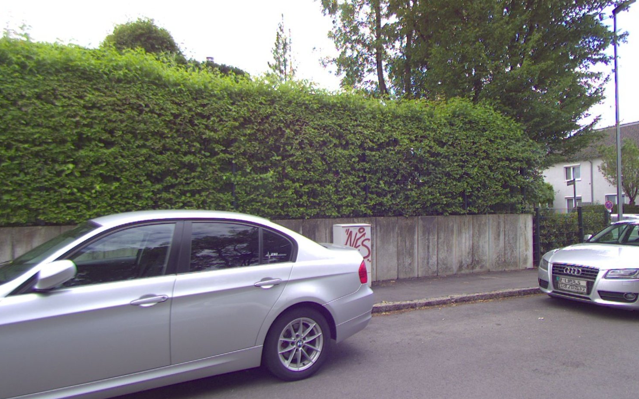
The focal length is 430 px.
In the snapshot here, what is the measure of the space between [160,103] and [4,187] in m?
2.22

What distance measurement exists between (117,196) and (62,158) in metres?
0.82

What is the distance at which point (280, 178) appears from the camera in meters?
7.50

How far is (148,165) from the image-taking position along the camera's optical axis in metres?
6.32

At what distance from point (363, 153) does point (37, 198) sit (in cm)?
503

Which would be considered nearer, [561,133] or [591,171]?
[561,133]

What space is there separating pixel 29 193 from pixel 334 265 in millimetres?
4272

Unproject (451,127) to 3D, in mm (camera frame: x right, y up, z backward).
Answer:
(2897, 1503, -9177)

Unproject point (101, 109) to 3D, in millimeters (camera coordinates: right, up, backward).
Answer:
(-3000, 1194, -6109)

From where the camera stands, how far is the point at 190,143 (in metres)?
6.62

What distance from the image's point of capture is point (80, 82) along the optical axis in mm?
6158

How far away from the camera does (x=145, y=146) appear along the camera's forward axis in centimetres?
656

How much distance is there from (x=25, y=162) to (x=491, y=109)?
9447 mm

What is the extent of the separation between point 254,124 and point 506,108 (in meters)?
6.57

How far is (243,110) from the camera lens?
7.18 metres

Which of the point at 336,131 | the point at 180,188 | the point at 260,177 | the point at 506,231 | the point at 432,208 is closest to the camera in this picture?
the point at 180,188

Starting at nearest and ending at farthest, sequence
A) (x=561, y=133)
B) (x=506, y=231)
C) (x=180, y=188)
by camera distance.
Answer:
(x=180, y=188), (x=506, y=231), (x=561, y=133)

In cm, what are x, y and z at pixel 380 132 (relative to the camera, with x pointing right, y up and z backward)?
(119, 125, -825)

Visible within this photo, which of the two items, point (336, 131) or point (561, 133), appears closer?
point (336, 131)

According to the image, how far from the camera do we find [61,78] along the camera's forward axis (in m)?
6.12

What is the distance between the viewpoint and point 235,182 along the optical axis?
7681 millimetres

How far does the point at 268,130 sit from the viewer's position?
7.48 m

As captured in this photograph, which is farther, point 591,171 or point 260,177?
point 591,171
